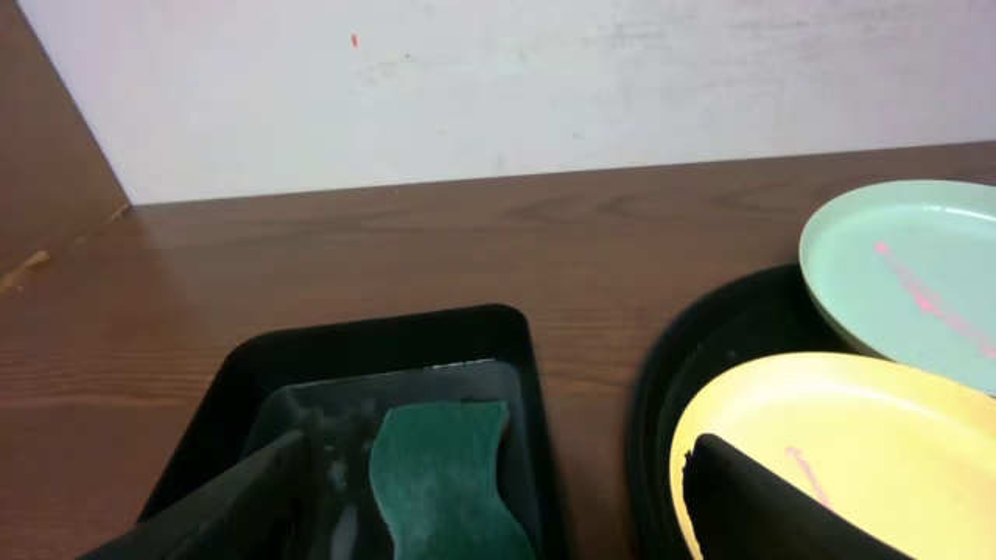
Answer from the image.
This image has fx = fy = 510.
The back plate @ (x=918, y=280) closer than 55cm to the fingertips? yes
Side offset from my fingertips to the yellow plate @ (x=848, y=444), in centimetres? 17.9cm to the right
Looking down the gripper's axis, how far ahead of the tips is the yellow plate @ (x=848, y=444), in centimetres? 12.4cm
